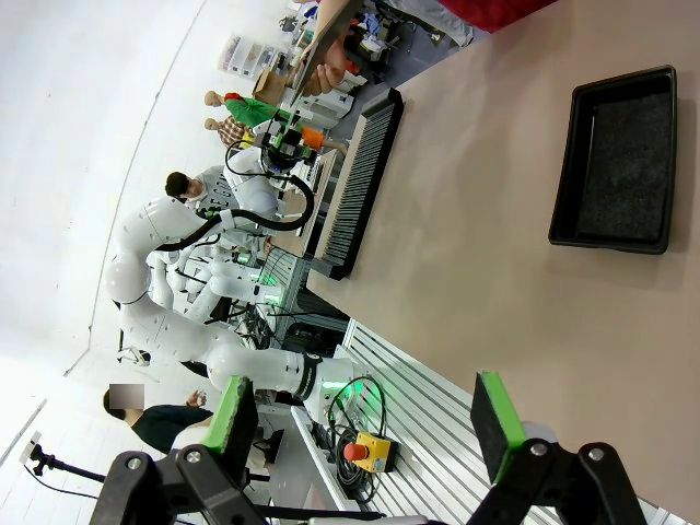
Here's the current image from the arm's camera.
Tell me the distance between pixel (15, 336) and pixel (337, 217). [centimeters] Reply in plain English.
It's about 560.5 cm.
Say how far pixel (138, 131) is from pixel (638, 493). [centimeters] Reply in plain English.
It's about 558.5 cm.
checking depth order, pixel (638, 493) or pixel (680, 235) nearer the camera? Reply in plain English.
Going with pixel (638, 493).
